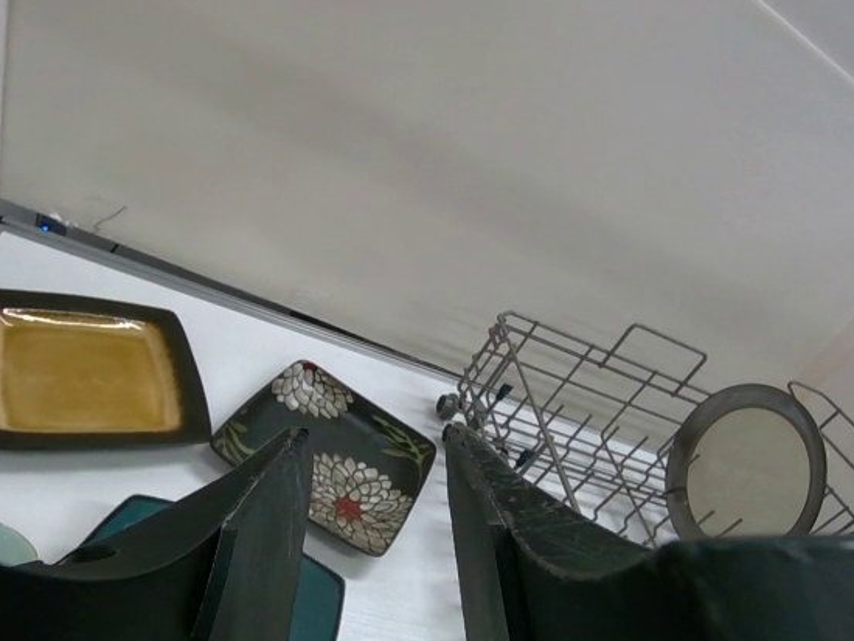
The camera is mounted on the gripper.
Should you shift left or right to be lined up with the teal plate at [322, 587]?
I'm going with left.
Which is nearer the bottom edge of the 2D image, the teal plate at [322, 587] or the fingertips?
The teal plate at [322, 587] is closer to the bottom edge than the fingertips.
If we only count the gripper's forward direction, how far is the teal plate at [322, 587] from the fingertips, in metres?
0.083m.
